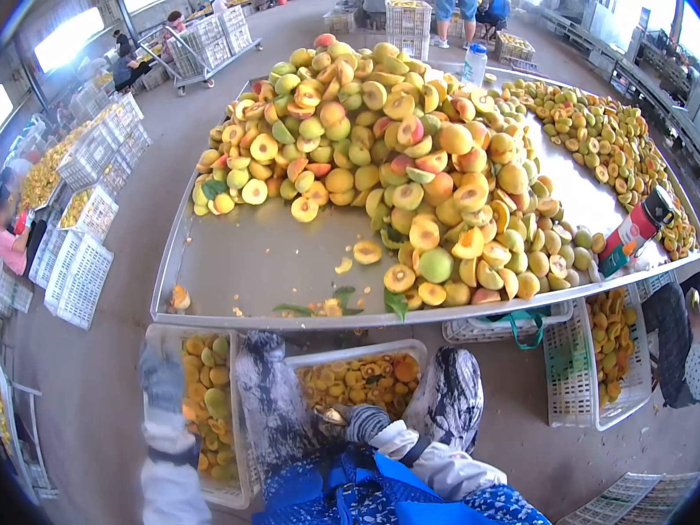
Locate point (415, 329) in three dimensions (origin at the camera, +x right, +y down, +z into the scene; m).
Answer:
(0.227, 0.233, 0.900)

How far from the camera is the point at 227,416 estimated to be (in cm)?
61.4

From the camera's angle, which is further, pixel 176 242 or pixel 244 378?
pixel 176 242

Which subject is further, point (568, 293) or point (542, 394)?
point (542, 394)

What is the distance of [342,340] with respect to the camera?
0.898 meters

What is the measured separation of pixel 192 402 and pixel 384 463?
0.633 meters

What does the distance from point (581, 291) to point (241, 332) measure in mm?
881

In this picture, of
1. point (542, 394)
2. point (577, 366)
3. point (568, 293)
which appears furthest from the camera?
point (542, 394)

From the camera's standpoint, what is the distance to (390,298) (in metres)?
0.514

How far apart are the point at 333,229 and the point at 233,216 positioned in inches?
11.57

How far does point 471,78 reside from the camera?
0.829 meters

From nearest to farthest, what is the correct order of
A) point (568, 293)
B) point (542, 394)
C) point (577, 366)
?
point (568, 293) < point (577, 366) < point (542, 394)

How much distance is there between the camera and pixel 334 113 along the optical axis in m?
0.522

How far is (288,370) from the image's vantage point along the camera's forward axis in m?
0.579

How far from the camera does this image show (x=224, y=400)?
1.986 ft

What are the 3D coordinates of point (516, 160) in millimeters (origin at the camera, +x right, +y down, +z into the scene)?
(387, -235, 505)

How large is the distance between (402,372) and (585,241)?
605 mm

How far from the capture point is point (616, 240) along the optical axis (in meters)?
0.446

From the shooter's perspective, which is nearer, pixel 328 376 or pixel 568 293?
pixel 568 293

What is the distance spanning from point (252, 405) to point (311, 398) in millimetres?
199

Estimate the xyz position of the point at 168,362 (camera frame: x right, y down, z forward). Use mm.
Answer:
(-268, 150, 312)

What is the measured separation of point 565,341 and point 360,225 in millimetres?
806

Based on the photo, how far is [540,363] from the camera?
75.4cm
